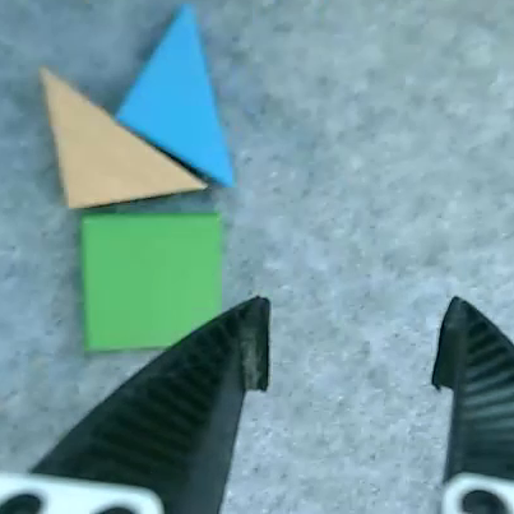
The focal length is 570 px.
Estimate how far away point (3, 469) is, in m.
0.158
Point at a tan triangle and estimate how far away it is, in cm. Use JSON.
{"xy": [101, 158], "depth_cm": 14.3}
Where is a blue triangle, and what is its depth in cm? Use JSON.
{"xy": [176, 100], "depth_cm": 14.4}
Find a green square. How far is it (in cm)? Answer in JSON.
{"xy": [152, 278], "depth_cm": 15.0}
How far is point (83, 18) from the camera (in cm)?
14.6
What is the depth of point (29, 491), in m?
0.072
